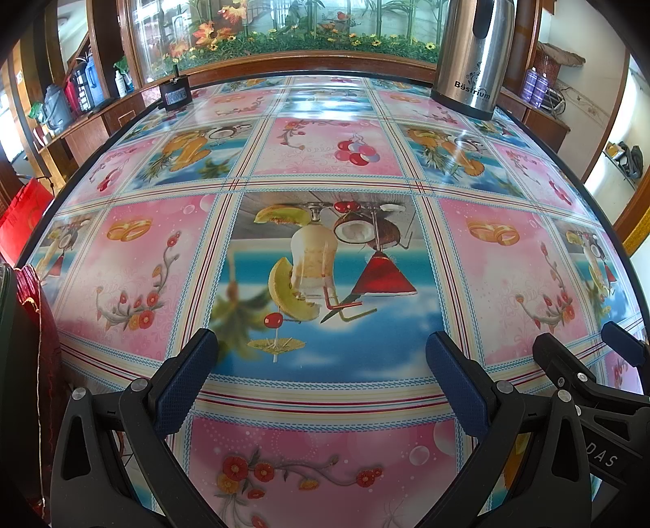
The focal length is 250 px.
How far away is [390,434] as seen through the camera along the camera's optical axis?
8.6 centimetres

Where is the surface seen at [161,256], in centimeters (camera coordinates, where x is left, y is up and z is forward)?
(10.4, 0.6, 13.9)

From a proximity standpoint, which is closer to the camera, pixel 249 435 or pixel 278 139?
pixel 249 435

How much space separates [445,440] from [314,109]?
339mm

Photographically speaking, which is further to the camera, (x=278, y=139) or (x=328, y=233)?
(x=278, y=139)

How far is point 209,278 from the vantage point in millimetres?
130

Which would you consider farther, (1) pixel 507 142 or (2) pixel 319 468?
(1) pixel 507 142

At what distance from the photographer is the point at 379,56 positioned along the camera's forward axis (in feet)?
2.573

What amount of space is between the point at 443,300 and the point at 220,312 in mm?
117

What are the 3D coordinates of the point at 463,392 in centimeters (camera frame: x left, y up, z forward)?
(-4.9, -4.5, 6.9)

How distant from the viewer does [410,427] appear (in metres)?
0.087

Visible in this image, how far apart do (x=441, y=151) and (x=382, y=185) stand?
0.348ft

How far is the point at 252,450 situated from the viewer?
81 millimetres

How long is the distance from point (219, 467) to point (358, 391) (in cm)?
7.2

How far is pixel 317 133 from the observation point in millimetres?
227

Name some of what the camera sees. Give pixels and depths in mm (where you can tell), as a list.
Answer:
- glass-fronted cabinet (284, 32)
- table (325, 385): 100 mm
- small black box (175, 95): 309 mm

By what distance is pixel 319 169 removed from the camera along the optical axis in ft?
0.614

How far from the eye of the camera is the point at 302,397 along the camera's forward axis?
9.6 centimetres
